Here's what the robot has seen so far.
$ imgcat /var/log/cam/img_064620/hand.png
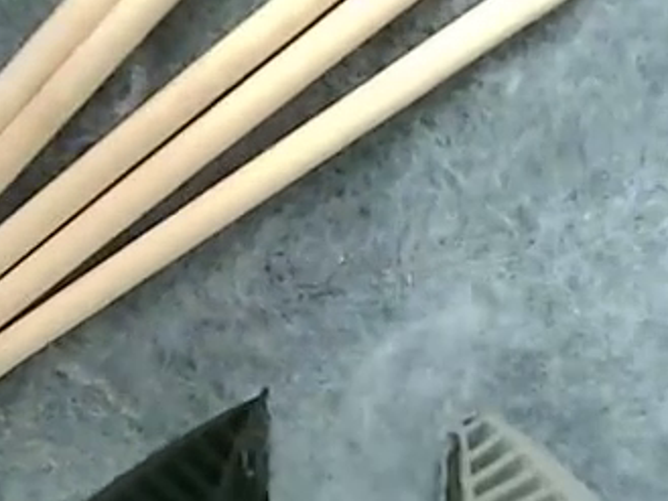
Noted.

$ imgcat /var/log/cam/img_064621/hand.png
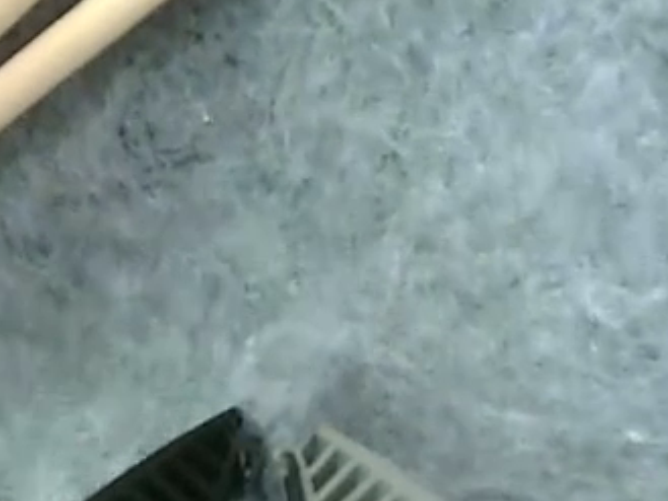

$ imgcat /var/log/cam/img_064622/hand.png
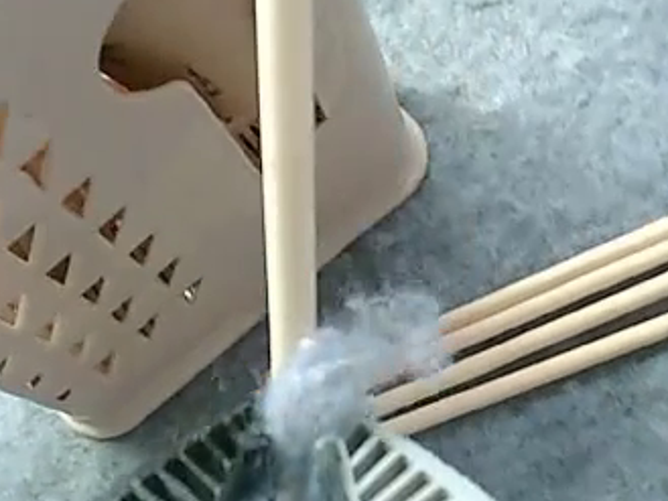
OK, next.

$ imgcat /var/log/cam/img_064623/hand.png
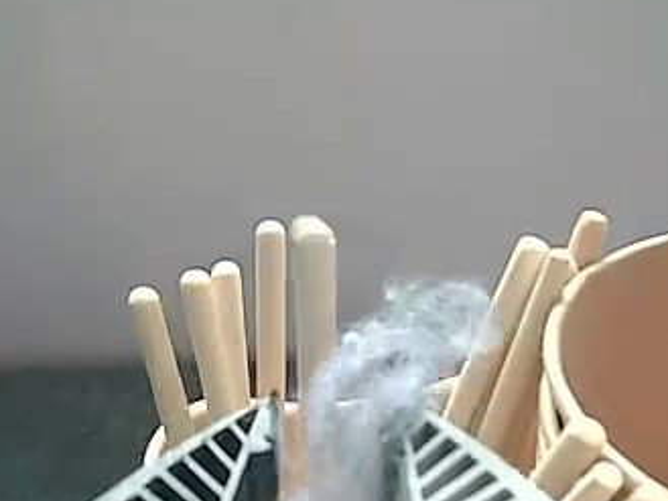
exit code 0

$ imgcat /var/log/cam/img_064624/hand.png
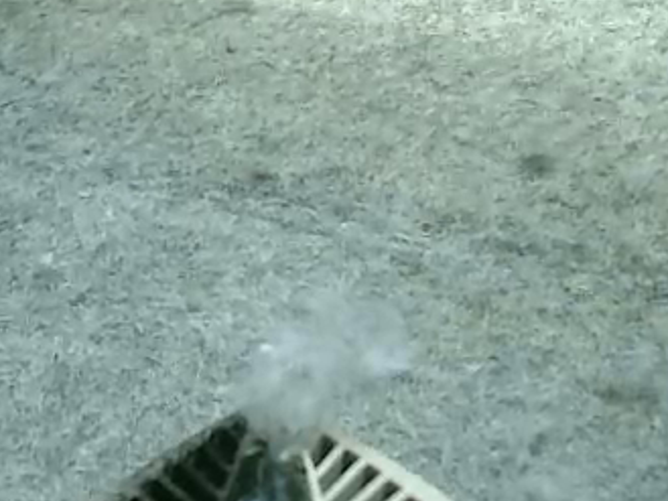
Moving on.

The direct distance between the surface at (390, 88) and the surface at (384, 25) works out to 0.025 metres.
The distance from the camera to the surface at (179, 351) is 0.211 metres.
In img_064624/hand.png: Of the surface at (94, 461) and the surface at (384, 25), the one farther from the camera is the surface at (384, 25).
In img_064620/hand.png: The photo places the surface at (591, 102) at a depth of 0.124 metres.
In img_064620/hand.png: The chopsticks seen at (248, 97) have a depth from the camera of 0.125 metres.
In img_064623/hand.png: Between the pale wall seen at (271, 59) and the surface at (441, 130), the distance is 0.076 metres.
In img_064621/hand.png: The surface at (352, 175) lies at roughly 0.115 metres from the camera.
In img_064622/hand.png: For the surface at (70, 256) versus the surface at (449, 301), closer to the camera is the surface at (70, 256).
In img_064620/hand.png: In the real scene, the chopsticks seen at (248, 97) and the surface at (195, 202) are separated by 0.017 metres, point to point.
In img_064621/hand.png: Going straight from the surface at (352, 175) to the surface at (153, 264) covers 0.030 metres.
